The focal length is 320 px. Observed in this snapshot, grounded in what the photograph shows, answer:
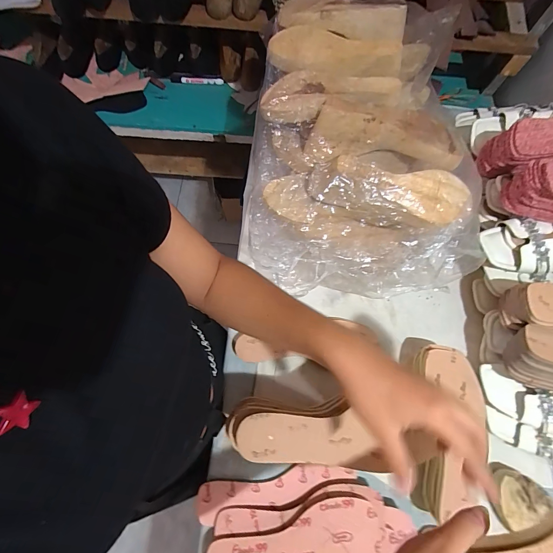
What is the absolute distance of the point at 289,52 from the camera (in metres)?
0.494

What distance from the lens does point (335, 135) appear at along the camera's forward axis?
18.54 inches

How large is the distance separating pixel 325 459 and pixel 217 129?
2.745 feet

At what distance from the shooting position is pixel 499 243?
1.790ft

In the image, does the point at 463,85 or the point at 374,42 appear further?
the point at 463,85

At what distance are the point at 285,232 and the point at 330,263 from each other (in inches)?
3.20

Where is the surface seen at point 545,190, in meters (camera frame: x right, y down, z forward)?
(0.397, -0.127, 0.469)

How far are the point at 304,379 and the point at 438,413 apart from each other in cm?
33.5

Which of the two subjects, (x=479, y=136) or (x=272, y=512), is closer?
(x=272, y=512)

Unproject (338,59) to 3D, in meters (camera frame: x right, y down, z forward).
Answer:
(0.096, -0.333, 0.487)

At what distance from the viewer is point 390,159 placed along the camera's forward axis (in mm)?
463

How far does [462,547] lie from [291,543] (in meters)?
0.287

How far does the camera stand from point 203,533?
0.475 metres

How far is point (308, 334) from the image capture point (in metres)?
0.287

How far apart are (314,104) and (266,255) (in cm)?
22.9

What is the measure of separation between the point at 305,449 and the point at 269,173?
0.364 metres

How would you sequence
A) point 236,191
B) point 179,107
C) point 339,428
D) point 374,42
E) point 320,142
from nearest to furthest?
point 339,428 → point 320,142 → point 374,42 → point 179,107 → point 236,191

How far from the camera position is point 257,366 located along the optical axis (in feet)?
1.772

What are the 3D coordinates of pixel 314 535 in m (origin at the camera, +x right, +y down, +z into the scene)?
(0.052, 0.356, 0.436)

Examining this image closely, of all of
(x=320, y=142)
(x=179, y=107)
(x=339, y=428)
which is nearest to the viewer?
(x=339, y=428)

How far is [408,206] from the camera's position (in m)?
0.411

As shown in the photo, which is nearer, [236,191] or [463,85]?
[463,85]

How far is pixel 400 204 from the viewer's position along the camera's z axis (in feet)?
1.350
